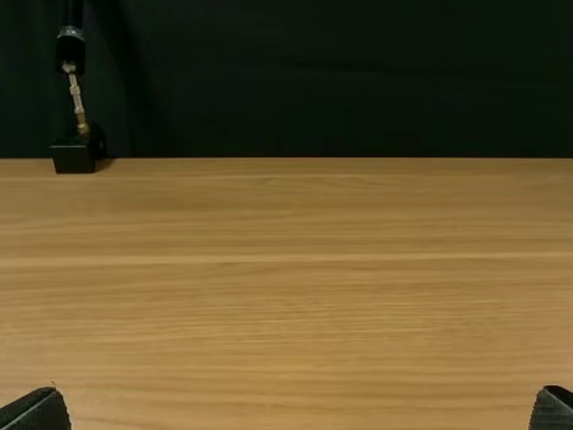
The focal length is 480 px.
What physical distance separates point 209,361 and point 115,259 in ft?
0.507

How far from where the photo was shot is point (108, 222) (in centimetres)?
47.5

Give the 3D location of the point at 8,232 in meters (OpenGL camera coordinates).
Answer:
(-0.265, -0.017, -0.459)

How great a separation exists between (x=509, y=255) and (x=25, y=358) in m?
0.392

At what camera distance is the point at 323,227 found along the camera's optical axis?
0.466 meters

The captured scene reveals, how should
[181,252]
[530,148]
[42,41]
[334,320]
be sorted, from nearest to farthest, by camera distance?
[334,320]
[181,252]
[42,41]
[530,148]

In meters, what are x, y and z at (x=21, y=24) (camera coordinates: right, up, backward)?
(-0.338, 0.244, -0.626)

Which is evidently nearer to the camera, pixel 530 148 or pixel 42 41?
pixel 42 41

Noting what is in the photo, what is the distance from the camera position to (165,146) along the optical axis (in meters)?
0.726

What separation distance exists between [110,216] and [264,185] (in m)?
0.168

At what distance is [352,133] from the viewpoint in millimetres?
708

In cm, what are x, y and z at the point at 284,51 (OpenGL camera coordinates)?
(-0.3, 22.1, -66.3)

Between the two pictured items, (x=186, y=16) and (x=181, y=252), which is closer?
(x=181, y=252)

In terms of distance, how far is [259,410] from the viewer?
27.7 centimetres

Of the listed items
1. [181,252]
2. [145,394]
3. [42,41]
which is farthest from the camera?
[42,41]

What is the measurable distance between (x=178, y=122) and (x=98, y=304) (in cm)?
40.0

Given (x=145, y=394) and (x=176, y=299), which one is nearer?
(x=145, y=394)

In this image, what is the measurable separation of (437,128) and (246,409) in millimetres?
544

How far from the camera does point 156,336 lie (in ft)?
1.092

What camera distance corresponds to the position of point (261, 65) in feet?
2.201

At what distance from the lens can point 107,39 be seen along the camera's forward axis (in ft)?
2.171

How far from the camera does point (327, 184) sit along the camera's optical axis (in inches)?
21.80

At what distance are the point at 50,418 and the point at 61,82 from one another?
2.173 feet
